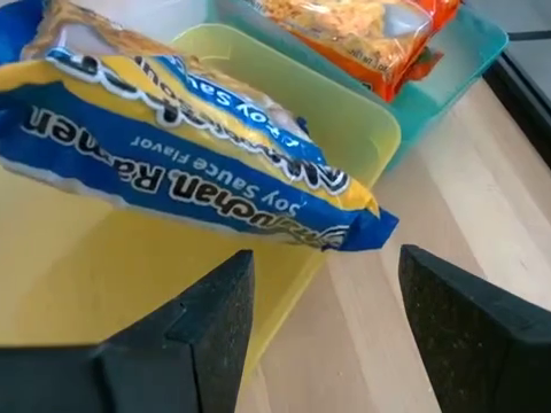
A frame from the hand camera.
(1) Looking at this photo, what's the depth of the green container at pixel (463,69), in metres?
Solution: approx. 0.237 m
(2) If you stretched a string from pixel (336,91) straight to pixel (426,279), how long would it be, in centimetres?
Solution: approx. 13.5 cm
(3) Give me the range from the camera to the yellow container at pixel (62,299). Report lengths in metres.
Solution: approx. 0.190 m
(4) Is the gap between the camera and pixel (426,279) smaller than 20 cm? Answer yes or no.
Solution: yes
